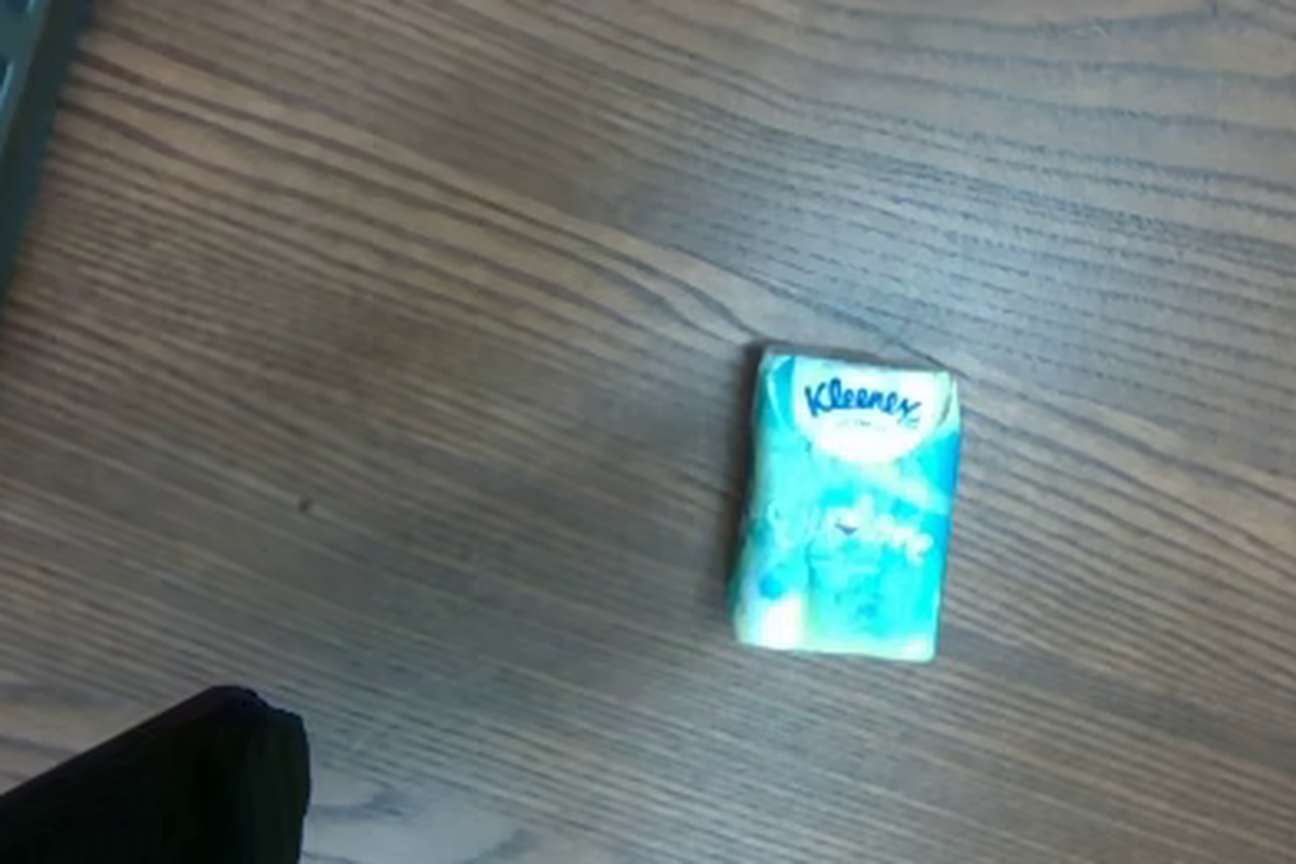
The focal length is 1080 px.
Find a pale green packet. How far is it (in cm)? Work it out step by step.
Position in the image: (842, 555)
Edges: (830, 652), (864, 364)
Span in pixels = √((864 - 830)² + (652 - 364)²) = 290 px
Real span ≈ 7.3 cm
Depth = focal length · real span / span in pixels = 1080 · 7.3 / 290 = 27.2 cm
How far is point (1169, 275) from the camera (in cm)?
30.6
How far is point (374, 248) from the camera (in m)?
0.278
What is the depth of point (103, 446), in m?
0.272
